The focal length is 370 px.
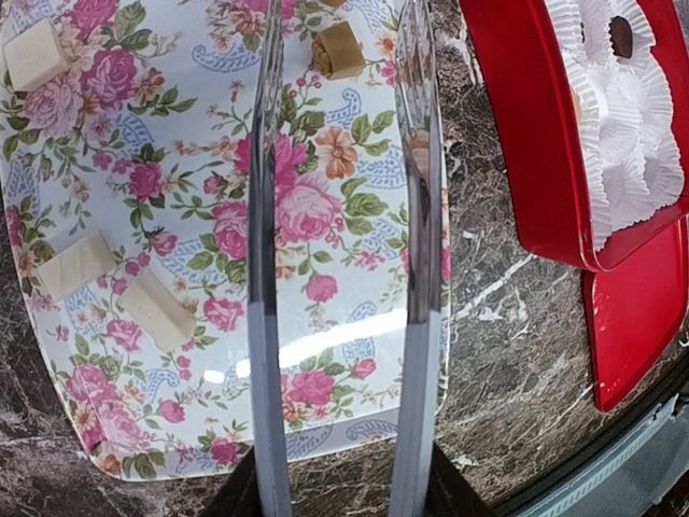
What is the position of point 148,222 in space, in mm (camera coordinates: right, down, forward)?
(-86, -17, 154)

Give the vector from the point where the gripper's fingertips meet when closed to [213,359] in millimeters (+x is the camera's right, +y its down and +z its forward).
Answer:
(-64, -4, 83)

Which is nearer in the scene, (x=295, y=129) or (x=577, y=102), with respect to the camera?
(x=295, y=129)

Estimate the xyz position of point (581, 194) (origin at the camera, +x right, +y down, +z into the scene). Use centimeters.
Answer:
(12.0, -3.2, 15.1)

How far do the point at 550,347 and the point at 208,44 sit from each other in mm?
293

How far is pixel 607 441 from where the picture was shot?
314 mm

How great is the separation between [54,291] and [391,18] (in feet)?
0.694

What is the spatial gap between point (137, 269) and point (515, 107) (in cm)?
20.9

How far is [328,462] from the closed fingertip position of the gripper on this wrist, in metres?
0.142

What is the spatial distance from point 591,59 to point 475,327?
0.199 metres

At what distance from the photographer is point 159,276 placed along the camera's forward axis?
161mm

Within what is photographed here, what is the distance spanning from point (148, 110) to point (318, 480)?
0.236 meters

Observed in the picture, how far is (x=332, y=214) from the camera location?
17.5 centimetres

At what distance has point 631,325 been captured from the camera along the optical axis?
26.9cm

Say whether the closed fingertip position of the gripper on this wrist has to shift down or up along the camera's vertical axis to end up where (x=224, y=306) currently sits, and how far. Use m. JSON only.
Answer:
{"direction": "up", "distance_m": 0.032}

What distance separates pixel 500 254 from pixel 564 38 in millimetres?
149

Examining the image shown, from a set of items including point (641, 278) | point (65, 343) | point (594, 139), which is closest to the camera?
point (65, 343)

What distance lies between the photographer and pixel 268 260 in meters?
0.074

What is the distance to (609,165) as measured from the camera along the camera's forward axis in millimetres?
205

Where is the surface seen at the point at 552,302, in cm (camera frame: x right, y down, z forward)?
(15.6, 3.0, 23.3)

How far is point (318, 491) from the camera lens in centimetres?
21.6

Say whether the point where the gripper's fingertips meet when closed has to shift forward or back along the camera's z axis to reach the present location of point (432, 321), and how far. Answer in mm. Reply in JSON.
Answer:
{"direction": "back", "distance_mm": 22}

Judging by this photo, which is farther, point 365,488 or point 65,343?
point 365,488

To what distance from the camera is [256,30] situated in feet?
0.487

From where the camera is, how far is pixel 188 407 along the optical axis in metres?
0.178

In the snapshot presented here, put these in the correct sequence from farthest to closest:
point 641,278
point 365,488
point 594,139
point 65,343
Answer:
point 641,278
point 365,488
point 594,139
point 65,343

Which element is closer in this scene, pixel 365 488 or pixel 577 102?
pixel 577 102
